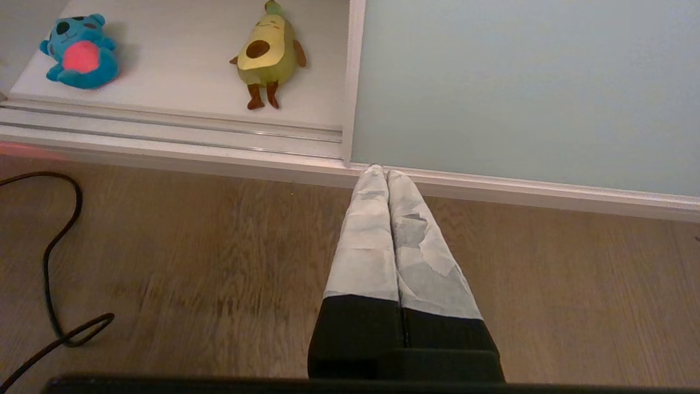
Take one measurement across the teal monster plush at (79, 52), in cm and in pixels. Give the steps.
Physical size: about 12.7 cm
Edge pixels: (52, 57), (114, 47)
Size in the image = sqrt((114 - 52)^2 + (57 - 47)^2) = 63 px
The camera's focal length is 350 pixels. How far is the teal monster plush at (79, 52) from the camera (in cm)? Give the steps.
Distance = focal length * physical size / size in the image = 350 * 12.7 / 63 = 70.6 cm
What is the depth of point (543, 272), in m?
0.76
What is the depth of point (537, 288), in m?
0.75
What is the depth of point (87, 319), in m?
0.65
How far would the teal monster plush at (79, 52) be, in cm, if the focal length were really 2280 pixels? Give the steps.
Distance = focal length * physical size / size in the image = 2280 * 12.7 / 63 = 459.6 cm
